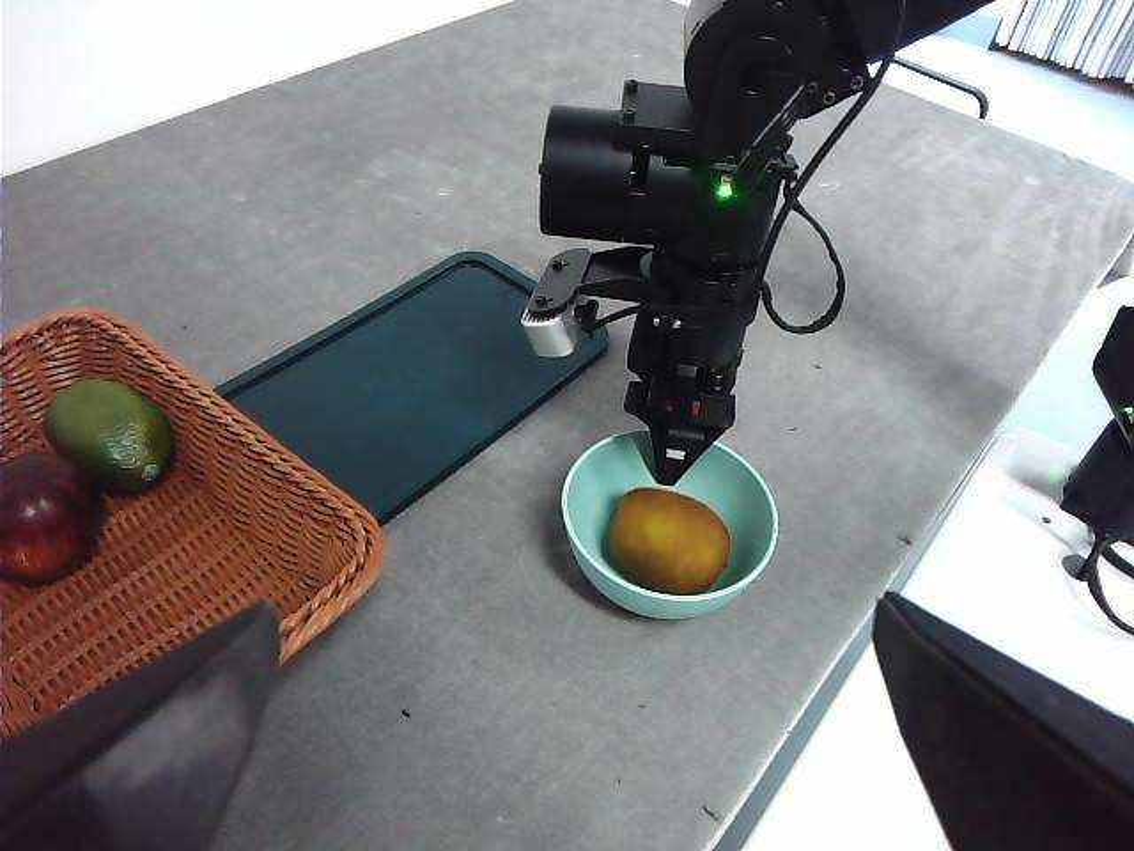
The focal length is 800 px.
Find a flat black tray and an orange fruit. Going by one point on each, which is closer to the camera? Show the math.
Flat black tray: pixel (410, 380), depth ≈ 57.3 cm
Orange fruit: pixel (668, 541), depth ≈ 44.3 cm
Comparison: 44.3 < 57.3
Answer: orange fruit
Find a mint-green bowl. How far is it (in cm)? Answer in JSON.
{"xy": [580, 515], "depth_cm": 47.1}
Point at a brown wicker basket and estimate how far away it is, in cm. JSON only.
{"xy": [197, 534], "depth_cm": 46.5}
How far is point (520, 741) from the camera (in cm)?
40.8
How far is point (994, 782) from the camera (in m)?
0.09
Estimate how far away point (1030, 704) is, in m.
0.09
